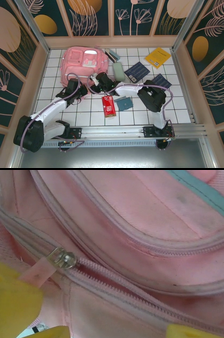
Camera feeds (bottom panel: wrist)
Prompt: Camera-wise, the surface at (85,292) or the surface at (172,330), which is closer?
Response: surface at (172,330)

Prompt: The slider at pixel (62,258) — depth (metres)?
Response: 0.116

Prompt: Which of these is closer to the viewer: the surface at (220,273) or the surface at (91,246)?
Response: surface at (220,273)

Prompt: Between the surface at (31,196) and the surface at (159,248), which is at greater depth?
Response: surface at (31,196)

